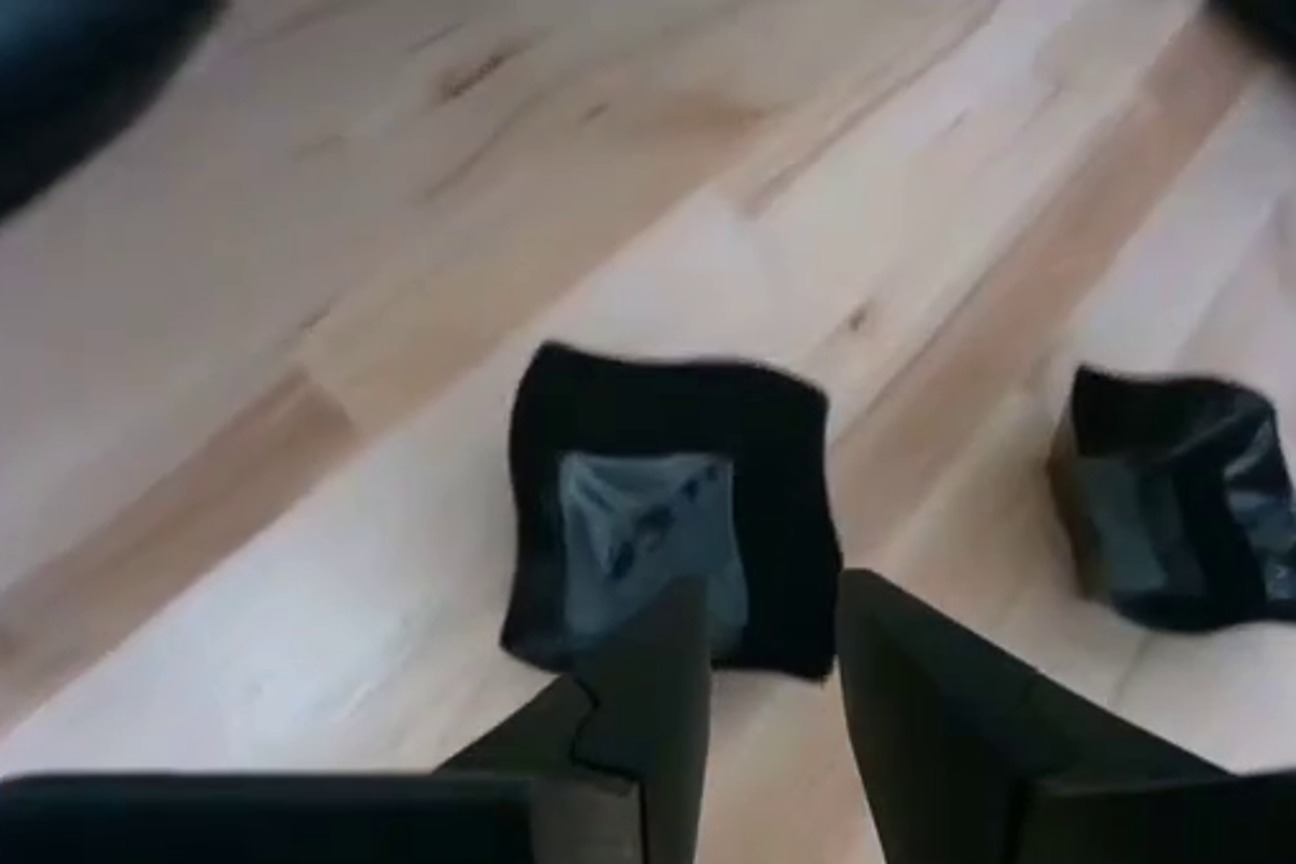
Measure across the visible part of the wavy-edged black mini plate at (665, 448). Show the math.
Actual size ≈ 8.5 cm
Opposite edges: (517, 504), (829, 516)
Size in pixels = √((829 - 517)² + (516 - 504)²) = 312 px
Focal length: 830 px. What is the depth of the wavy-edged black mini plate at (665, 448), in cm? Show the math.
Distance from the camera = focal length × actual size / size in pixels = 830 × 8.5 / 312 = 22.6 cm
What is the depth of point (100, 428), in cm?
21.7
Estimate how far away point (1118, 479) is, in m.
0.28
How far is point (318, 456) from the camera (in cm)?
23.0
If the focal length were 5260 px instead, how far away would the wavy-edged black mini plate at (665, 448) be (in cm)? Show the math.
Distance from the camera = focal length × actual size / size in pixels = 5260 × 8.5 / 312 = 143.3 cm
